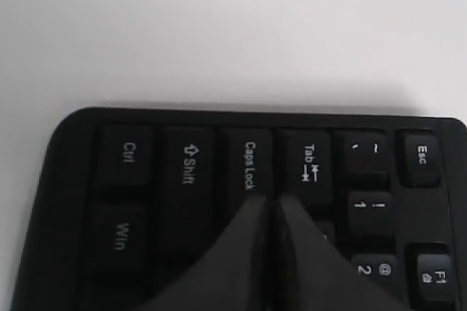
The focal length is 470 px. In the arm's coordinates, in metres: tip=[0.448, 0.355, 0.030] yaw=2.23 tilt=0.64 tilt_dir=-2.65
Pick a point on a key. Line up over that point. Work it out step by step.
Key: pixel (126, 145)
Going straight down, the gripper lands at: (250, 253)
Offset right in the picture ≈ -0.042 m
Offset up in the picture ≈ 0.031 m
Picture right, in the arm's axes = (cos(yaw), sin(yaw)) = (cos(2.23), sin(2.23)) = (-0.612, 0.790)
Picture up, in the arm's axes = (-sin(yaw), cos(yaw)) = (-0.790, -0.612)
Move = offset right * picture right + offset up * picture up = -0.042 * (-0.612, 0.790) + 0.031 * (-0.790, -0.612) = (0.001, -0.052) m
Goal = tip + move = (0.448, 0.355) + (0.001, -0.052) = (0.449, 0.303) m
Length of the move = sqrt(0.001^2 + (-0.052)^2) = 0.052 m
Lined up before moving (within 0.02 m)? 0.052 >= 0.02, so no
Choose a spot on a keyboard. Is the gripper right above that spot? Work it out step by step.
Keyboard: pixel (141, 187)
Going straight down, the gripper lands at: (250, 253)
Offset right in the picture ≈ -0.037 m
Offset up in the picture ≈ 0.018 m
Picture right, in the arm's axes = (cos(yaw), sin(yaw)) = (cos(2.23), sin(2.23)) = (-0.612, 0.790)
Picture up, in the arm's axes = (-sin(yaw), cos(yaw)) = (-0.790, -0.612)
Move = offset right * picture right + offset up * picture up = -0.037 * (-0.612, 0.790) + 0.018 * (-0.790, -0.612) = (0.008, -0.040) m
Goal = tip + move = (0.448, 0.355) + (0.008, -0.040) = (0.456, 0.315) m
Length of the move = sqrt(0.008^2 + (-0.040)^2) = 0.041 m
Lined up (within 0.02 m)? 0.041 >= 0.02, so no
